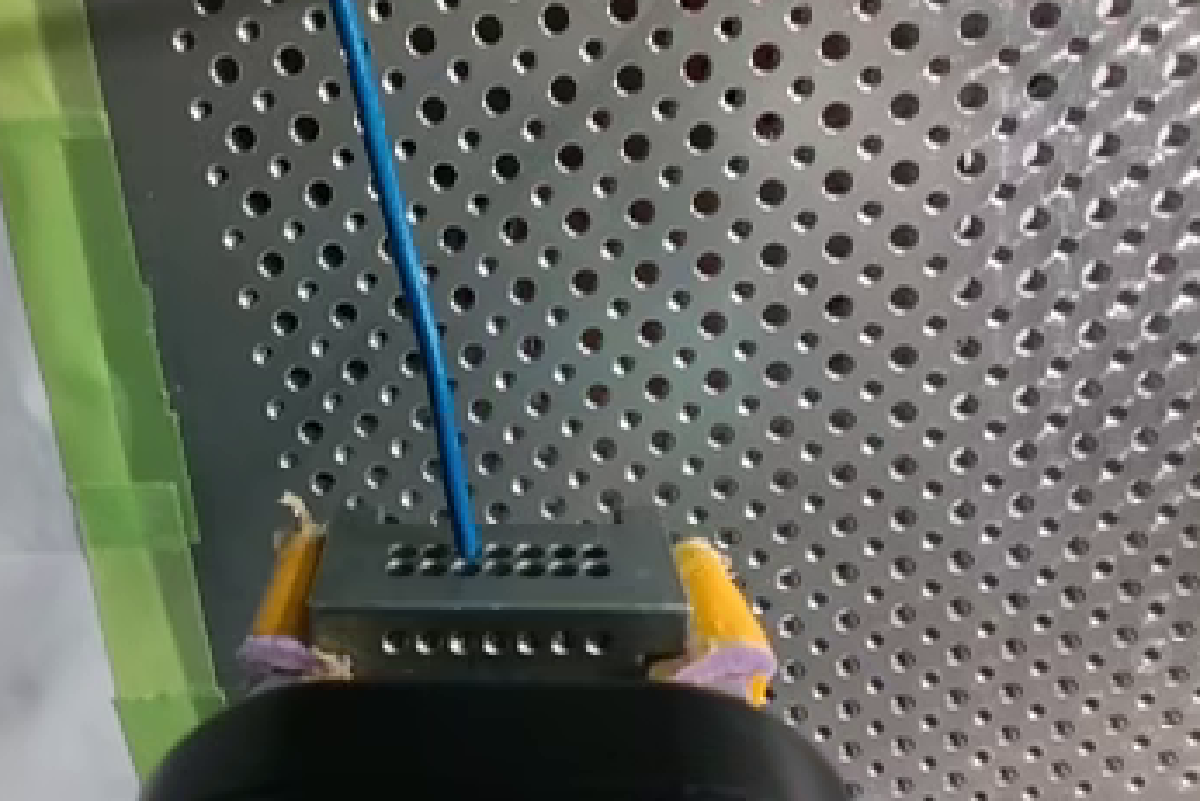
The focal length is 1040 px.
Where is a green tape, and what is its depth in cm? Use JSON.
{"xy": [19, 5], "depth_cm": 30.0}
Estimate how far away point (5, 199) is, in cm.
32.1
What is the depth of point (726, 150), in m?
0.308
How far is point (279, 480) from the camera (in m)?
0.355
